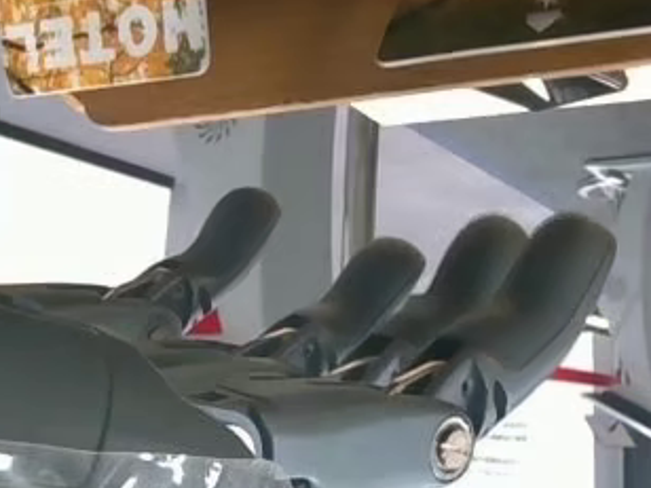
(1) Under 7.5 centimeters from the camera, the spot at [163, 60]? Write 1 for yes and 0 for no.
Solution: 0
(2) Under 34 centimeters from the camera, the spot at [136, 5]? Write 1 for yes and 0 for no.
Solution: 1
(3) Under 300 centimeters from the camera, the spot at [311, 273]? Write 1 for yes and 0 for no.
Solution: 1
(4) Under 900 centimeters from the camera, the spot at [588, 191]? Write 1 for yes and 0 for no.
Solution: 1
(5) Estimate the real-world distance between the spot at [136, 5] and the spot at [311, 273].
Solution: 1274 millimeters
